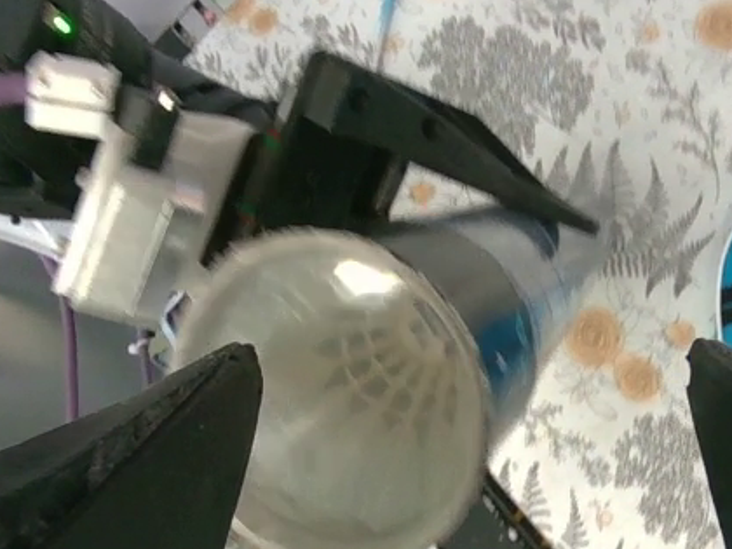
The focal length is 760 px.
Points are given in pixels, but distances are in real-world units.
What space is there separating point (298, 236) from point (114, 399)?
582mm

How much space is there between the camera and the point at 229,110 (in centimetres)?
29.9

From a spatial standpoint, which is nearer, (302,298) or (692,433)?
(302,298)

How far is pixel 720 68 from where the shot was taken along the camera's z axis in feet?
1.603

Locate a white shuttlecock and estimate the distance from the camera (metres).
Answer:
(366,359), 0.150 metres

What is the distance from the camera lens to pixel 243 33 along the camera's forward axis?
71.2 centimetres

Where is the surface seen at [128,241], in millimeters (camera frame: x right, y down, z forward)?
(-61, -9, 208)

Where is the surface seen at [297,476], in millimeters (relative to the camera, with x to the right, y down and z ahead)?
(-13, 40, 153)

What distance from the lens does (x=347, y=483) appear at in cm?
15.0

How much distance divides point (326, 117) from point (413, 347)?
0.379 feet

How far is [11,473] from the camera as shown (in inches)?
3.54

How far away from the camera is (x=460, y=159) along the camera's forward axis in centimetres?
26.2

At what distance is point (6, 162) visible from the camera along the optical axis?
32.4 centimetres

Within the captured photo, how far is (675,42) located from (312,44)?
0.311m

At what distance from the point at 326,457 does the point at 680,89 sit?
446 mm

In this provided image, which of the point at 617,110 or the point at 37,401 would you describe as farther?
the point at 37,401

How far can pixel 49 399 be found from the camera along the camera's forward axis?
0.720 metres

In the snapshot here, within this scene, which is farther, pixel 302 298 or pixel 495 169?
pixel 495 169
